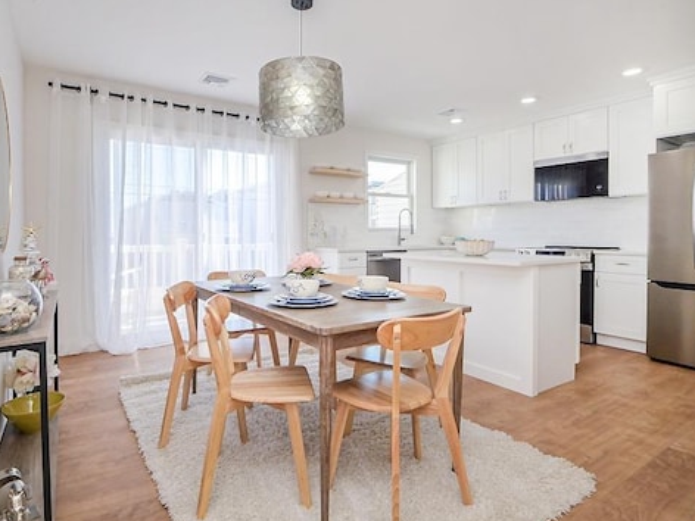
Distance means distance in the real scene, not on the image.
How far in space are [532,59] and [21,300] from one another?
3753mm

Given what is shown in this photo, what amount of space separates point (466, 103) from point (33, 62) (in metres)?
4.09

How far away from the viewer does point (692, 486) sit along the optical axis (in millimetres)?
2039

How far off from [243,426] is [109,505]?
2.19 ft

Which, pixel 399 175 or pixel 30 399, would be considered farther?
pixel 399 175

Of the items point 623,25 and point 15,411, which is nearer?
point 15,411

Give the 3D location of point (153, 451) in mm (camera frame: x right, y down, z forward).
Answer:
(-965, 941, 2113)

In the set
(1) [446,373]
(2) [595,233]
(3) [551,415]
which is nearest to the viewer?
(1) [446,373]

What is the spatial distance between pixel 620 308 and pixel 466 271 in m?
1.97

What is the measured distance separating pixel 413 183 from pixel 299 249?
2.19 meters

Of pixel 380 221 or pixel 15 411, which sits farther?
pixel 380 221

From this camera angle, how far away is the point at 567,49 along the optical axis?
131 inches

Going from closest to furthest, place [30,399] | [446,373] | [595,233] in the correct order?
[446,373] < [30,399] < [595,233]

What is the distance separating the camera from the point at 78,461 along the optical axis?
2.02 metres

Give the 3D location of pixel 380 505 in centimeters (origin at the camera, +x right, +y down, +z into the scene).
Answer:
(12, 96, 175)

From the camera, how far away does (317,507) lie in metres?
1.73

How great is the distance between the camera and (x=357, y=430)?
2393 mm

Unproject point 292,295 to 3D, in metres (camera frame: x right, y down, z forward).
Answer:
(-0.28, 0.17, 2.13)

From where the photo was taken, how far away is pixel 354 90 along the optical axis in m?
4.17

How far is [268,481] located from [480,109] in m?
4.38

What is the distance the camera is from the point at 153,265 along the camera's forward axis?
3.98 metres

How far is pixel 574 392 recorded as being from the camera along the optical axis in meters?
3.13

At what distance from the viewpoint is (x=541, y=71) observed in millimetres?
3754
